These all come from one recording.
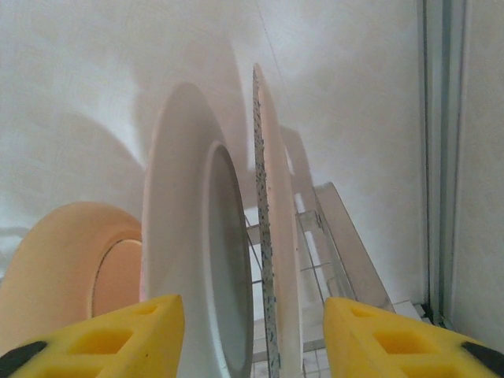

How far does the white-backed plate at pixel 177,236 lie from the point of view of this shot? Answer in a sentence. I'd estimate 13.0 centimeters.
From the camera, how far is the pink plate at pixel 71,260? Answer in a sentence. I'd say 20.1 centimeters.
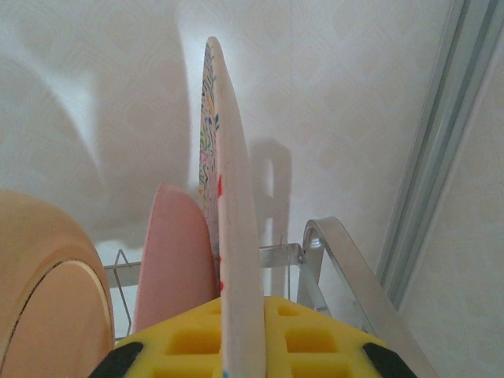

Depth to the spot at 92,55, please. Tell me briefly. 24.8 centimeters or so.
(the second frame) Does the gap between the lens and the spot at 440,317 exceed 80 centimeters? No.
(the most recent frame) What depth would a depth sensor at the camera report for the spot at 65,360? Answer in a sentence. The depth is 16.0 centimeters.
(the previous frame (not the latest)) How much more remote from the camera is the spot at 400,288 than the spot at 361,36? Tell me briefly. Around 25.1 centimeters, I think.
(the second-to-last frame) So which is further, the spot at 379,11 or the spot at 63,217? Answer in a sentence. The spot at 379,11 sits farther back.
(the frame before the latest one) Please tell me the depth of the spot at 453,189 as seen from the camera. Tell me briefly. Looks like 41.9 centimeters.
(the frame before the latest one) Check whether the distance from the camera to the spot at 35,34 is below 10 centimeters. No.
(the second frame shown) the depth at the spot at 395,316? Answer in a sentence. That's 18.1 centimeters.
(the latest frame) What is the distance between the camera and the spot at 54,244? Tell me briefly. About 15.7 centimeters from the camera.
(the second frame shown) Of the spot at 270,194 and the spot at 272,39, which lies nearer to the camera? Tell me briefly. the spot at 272,39
